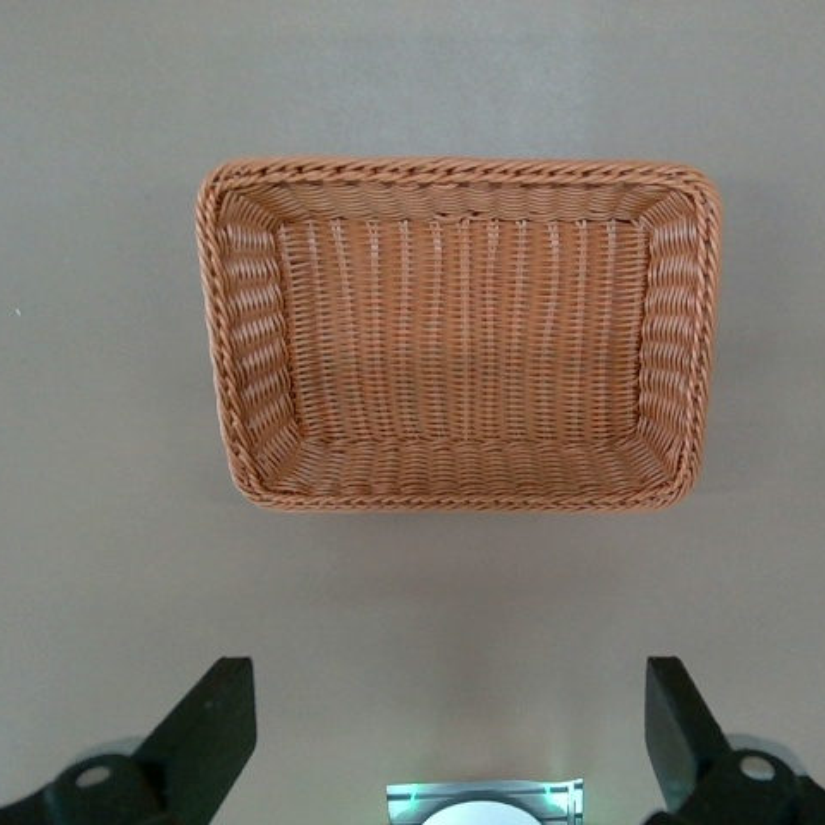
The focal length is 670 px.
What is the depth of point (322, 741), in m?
0.626
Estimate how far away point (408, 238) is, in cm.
48.8
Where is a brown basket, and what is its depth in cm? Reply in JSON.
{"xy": [456, 336], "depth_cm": 51.2}
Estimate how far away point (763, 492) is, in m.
0.560
